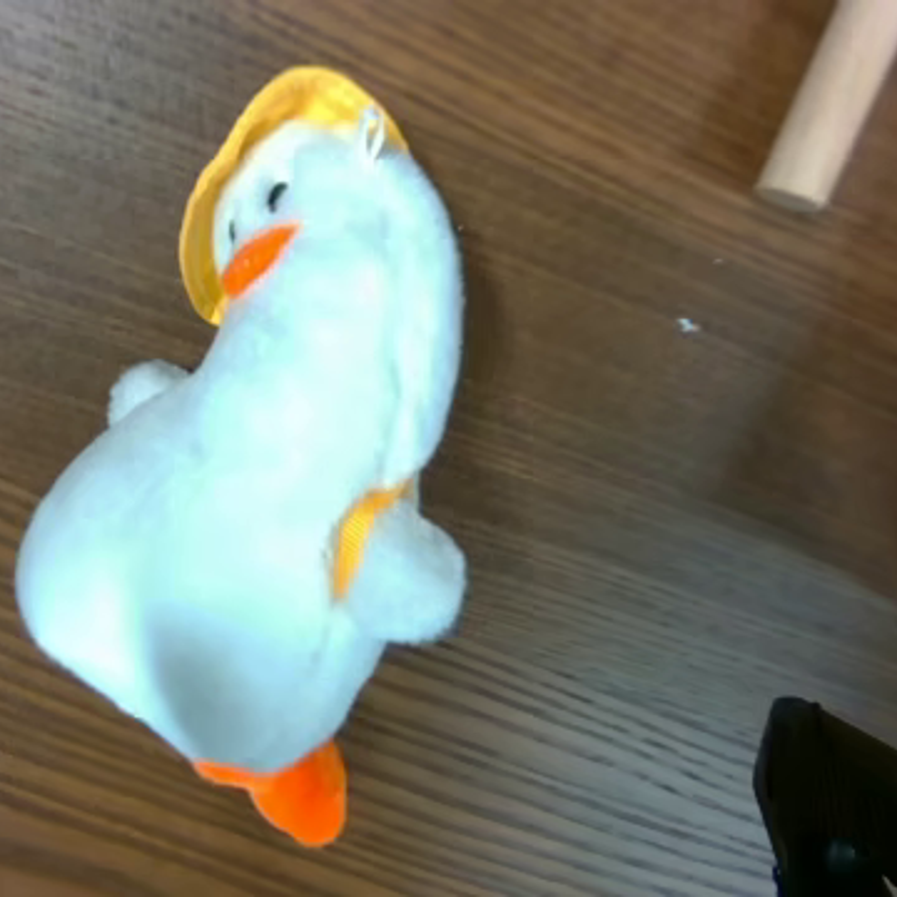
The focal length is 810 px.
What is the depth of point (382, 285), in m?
0.136
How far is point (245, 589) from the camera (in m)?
0.136
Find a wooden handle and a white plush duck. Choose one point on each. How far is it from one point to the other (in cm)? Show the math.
Wooden handle: at (835, 90), depth ≈ 16.7 cm
White plush duck: at (232, 551), depth ≈ 13.6 cm
Offset across the image ≈ 15.1 cm
Depth offset = 16.7 - 13.6 = 3.1 cm
Distance = √(offset across the image² + depth offset²) = √(15.1² + 3.1²) = 15.4 cm
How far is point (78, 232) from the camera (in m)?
0.184
